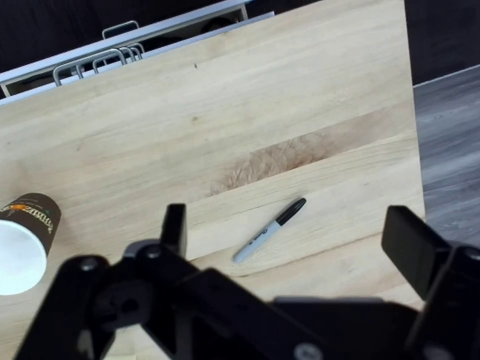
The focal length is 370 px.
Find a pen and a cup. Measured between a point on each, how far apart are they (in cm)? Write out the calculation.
Pen: pixel (268, 231), depth: about 52.3 cm
Cup: pixel (1, 258), depth: about 38.7 cm
Gap in the image plane: about 30.1 cm
Depth gap = 52.3 - 38.7 = 13.6 cm
Distance = sqrt(gap in the image plane^2 + depth gap^2) = sqrt(30.1^2 + 13.6^2) = 33.0 cm
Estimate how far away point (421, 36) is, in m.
1.39
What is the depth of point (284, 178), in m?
0.51
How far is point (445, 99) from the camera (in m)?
1.45
